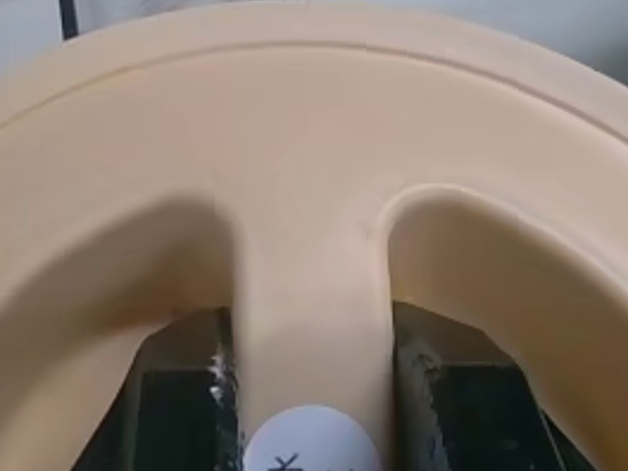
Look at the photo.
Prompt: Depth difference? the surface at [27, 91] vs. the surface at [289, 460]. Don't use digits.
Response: two centimetres

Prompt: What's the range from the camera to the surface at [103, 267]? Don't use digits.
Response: nine centimetres

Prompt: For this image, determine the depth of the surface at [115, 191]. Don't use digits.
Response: nine centimetres

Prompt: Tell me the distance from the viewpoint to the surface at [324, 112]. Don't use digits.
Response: ten centimetres

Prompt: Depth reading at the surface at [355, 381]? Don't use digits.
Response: nine centimetres

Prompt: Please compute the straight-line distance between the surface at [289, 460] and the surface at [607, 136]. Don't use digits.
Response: five centimetres

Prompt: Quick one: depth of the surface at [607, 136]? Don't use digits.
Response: eleven centimetres

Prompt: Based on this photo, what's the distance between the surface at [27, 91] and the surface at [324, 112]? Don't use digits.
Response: three centimetres

